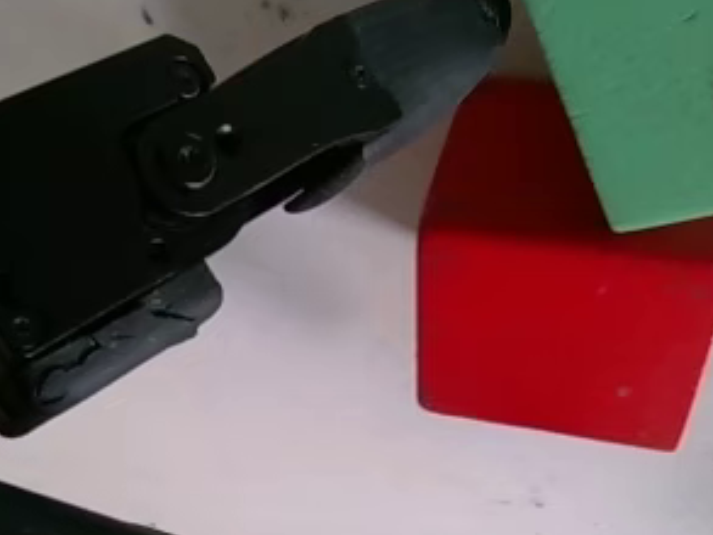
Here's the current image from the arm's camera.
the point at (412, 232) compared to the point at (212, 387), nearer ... The point at (412, 232).
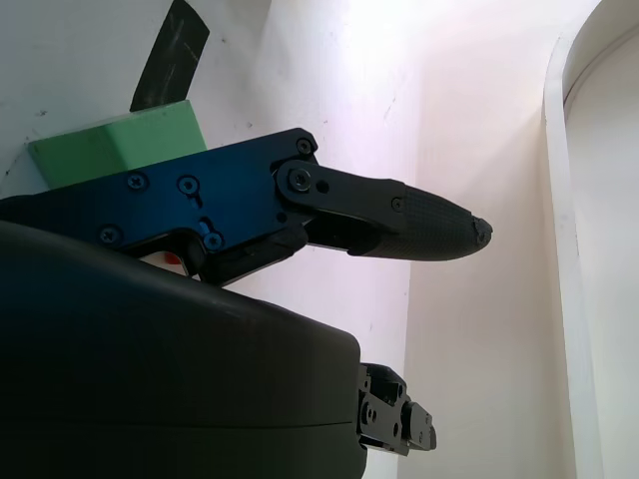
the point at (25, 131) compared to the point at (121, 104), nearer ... The point at (25, 131).
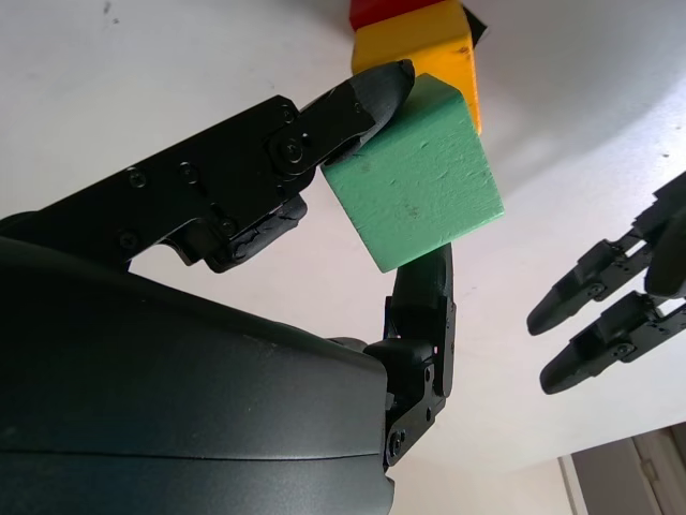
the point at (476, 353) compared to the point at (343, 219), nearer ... The point at (343, 219).
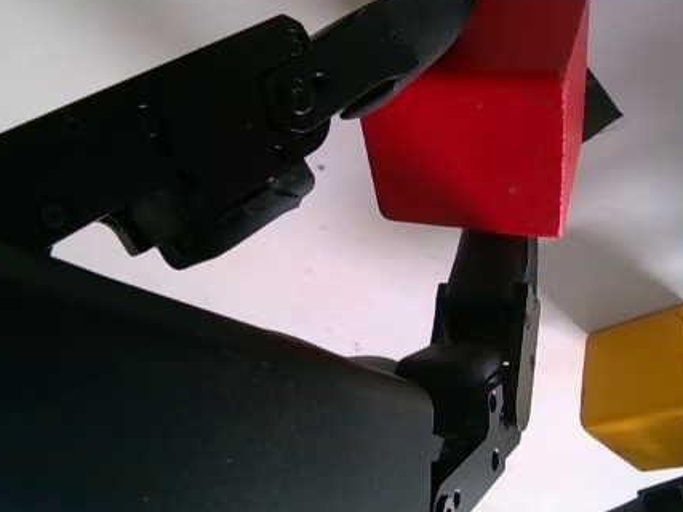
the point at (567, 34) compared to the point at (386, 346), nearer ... The point at (567, 34).
